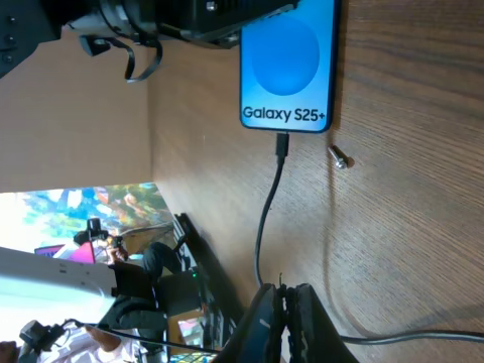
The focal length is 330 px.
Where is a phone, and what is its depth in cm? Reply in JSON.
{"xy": [289, 40], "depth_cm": 24.0}
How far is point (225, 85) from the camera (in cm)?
41.8
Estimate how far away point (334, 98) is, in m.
0.24
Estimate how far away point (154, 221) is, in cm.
263.8
